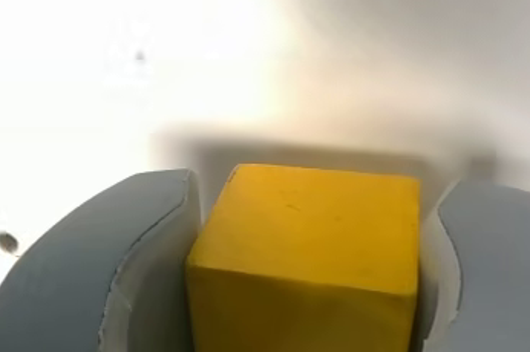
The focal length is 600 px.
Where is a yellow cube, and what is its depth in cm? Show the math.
Location: (307, 285)
Edge pixels: (187, 289), (417, 289)
Size in the image = 417 - 187 = 230 px
True size: about 3.9 cm
Distance from the camera = focal length * true size / size in the image = 600 * 3.9 / 230 = 10.2 cm
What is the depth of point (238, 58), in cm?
14.7
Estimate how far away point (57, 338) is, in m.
0.080
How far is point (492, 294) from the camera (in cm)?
7.6
